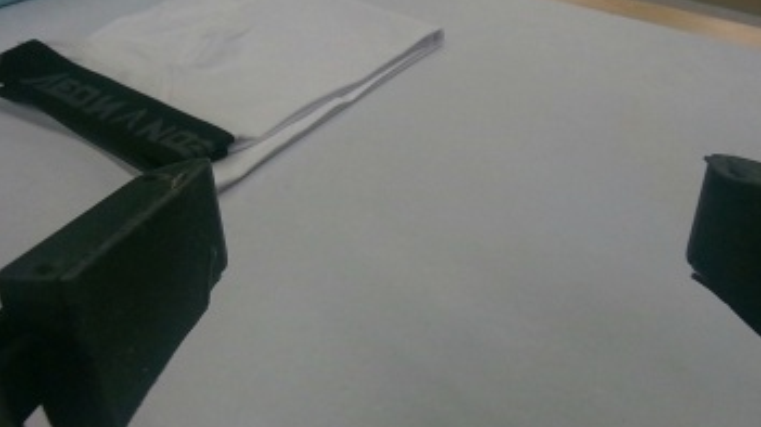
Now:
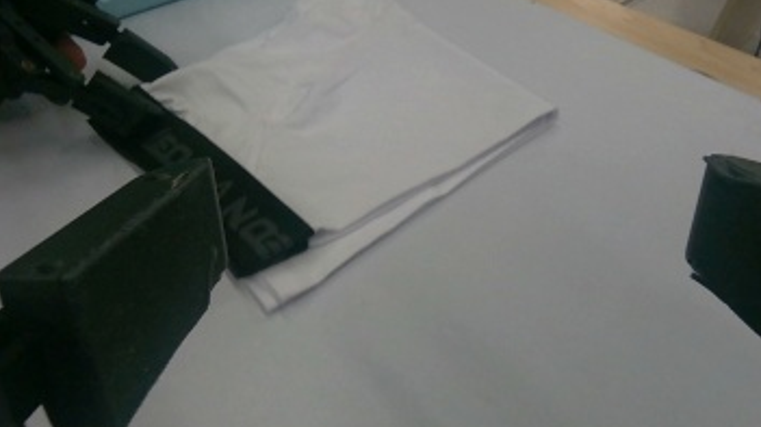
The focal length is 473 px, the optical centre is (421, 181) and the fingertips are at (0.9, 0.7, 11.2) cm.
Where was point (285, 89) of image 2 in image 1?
[186, 41]
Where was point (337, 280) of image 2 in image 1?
[258, 175]
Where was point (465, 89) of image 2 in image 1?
[358, 25]
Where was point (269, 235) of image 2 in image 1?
[191, 140]
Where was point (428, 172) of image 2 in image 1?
[332, 86]
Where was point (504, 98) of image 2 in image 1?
[394, 27]
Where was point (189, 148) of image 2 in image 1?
[96, 88]
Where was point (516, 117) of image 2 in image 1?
[407, 39]
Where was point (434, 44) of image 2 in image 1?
out of view
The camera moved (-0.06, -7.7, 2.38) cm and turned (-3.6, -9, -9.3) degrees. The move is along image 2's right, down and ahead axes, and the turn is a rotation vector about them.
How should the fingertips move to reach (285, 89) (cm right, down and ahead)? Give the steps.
Same point in image 1: (186, 41)
Lens distortion: small
With the camera's turn undone = (186, 41) rotated by (3.6, 9, 9.3) degrees = (295, -12)
Shift in y = -12 − 89 = -101 px
Pixels from centre = -12 − 181 = -193 px
Depth = (focal length × move down − pixels from centre × move ahead) / shift = (473 × (-7.7) − (-193) × 2.38) / (-101) = (-3642.1 − (-459.34)) / (-101) = -3182.76 / (-101) = 31.5 cm
Right of the camera = (x − centre x) × depth / focal length = (285 − 421) × 31.5 / 473 = -9.1 cm
Down from the camera = (y − centre y) × depth / focal length = (89 − 181) × 31.5 / 473 = -6.1 cm
From the fingertips = (right, down, depth) − fingertips = (-9.1, -6.1, 31.5) − (0.9, 0.7, 11.2) = (-10.0, -6.8, 20.3) cm
Is that point where the fingertips would close? no
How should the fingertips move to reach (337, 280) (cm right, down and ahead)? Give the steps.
Same point in image 1: (258, 175)
Lens distortion: small
With the camera's turn undone = (258, 175) rotated by (3.6, 9, 9.3) degrees = (342, 127)
Shift in y = 127 − 280 = -153 px
Pixels from centre = 127 − 181 = -54 px
Depth = (focal length × move down − pixels from centre × move ahead) / shift = (473 × (-7.7) − (-54) × 2.38) / (-153) = (-3642.1 − (-128.52)) / (-153) = -3513.58 / (-153) = 23.0 cm
Right of the camera = (x − centre x) × depth / focal length = (337 − 421) × 23.0 / 473 = -4.1 cm
Down from the camera = (y − centre y) × depth / focal length = (280 − 181) × 23.0 / 473 = 4.8 cm
From the fingertips = (right, down, depth) − fingertips = (-4.1, 4.8, 23.0) − (0.9, 0.7, 11.2) = (-5.0, 4.1, 11.8) cm
Is that point where the fingertips would close? no
